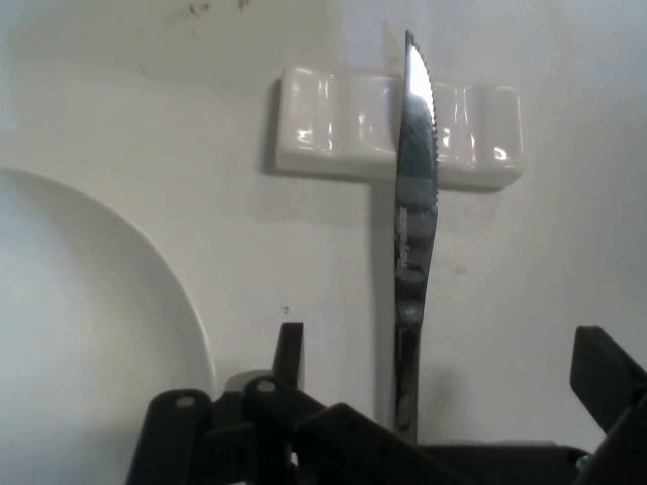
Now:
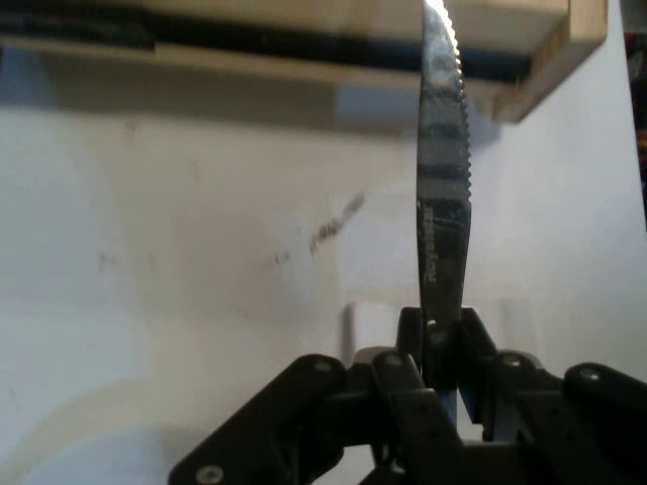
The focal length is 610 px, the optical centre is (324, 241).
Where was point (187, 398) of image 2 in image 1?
[51, 165]
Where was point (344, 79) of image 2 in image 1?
out of view
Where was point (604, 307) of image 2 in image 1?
[603, 119]
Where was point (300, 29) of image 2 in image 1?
out of view
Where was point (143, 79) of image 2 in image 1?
out of view
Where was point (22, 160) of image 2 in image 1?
out of view
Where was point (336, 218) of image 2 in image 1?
out of view
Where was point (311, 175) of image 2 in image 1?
out of view
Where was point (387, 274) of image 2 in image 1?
[335, 46]
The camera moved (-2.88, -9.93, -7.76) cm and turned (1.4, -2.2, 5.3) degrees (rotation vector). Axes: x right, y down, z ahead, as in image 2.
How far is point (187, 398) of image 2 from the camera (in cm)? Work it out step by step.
In image 1: (51, 165)
Lens distortion: small
Without the rotation = (51, 165) rotated by (-1.4, 2.2, -5.3) degrees = (74, 205)
Parallax in y = 205 - 398 = -193 px
Pixels from centre = 205 - 241 = -36 px
Depth = (focal length * move down - pixels from centre * move ahead) / parallax = (610 * (-9.93) - (-36) * (-7.76)) / (-193) = (-6057.3 - 279.36) / (-193) = -6336.66 / (-193) = 32.8 cm
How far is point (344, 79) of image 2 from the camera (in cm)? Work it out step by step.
In image 1: out of view, so can't triangulate
Depth ~ 32.9 cm
